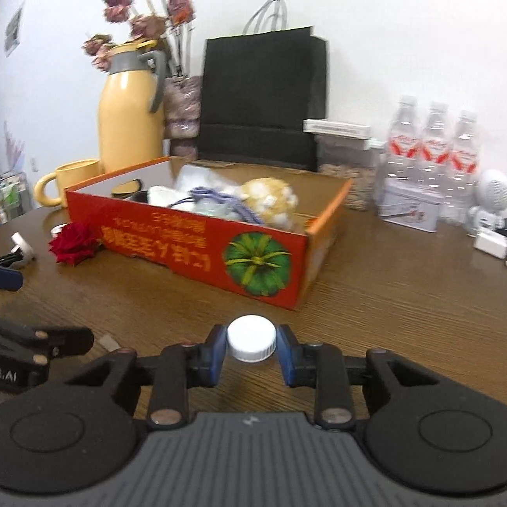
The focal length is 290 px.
Query: one word, left or right: which side of the plush toy is the red rose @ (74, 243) on in the picture?
Result: left
Query: If the robot picked up the red rose, would it need to carry it left or right to reach the round white bottle cap @ (250, 333)?
Result: right
Query: Which direction on screen, down or up, brings the round white bottle cap @ (250, 333) to the red rose?
Result: up
Query: To get to the plush toy, which way along the depth axis does the round white bottle cap @ (250, 333) move, closer to the camera or farther from it?
Result: farther
